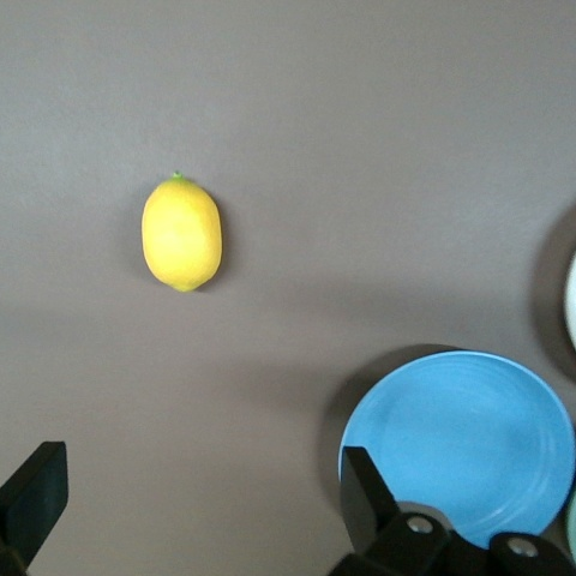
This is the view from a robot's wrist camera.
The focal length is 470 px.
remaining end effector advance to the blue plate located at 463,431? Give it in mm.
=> About 235 millimeters.
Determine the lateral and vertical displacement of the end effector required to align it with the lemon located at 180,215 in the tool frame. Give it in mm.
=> Aligning the claw with the lemon located at 180,215 in the tool frame takes 29 millimeters left and 103 millimeters up.
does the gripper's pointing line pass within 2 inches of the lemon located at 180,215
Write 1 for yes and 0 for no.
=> 0
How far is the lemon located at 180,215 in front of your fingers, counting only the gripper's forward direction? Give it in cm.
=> 19 centimeters in the pointing direction.
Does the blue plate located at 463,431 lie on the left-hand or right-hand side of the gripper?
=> Right, no doubt.
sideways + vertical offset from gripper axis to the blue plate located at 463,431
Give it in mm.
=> It's 211 millimeters right and 80 millimeters down in the gripper's frame.
